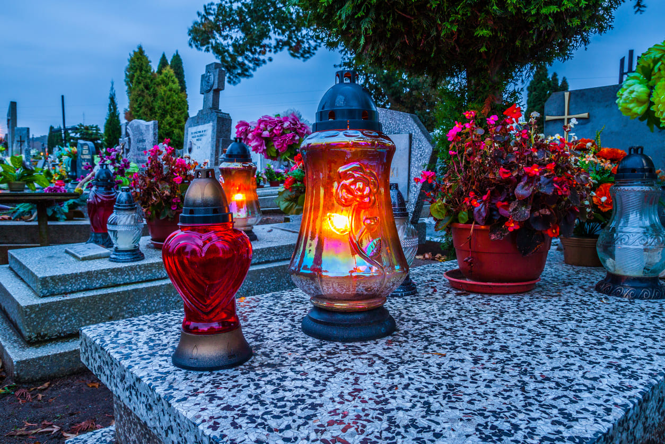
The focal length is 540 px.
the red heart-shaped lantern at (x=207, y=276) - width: 8.0 centimeters
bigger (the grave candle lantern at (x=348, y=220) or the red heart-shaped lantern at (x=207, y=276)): the grave candle lantern
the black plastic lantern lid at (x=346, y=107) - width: 7.1 centimeters
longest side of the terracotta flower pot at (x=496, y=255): 15.3 centimeters
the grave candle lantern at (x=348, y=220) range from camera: 65.6 centimeters
